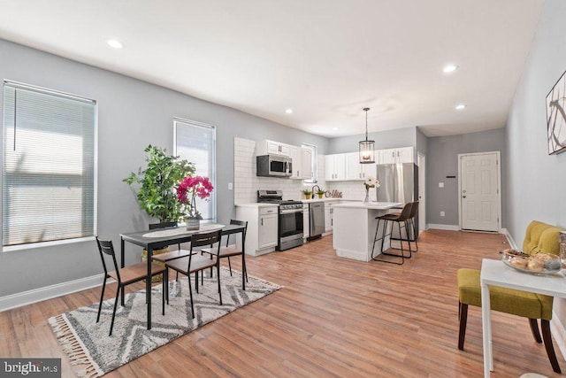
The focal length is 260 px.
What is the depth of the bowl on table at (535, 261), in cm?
150.1
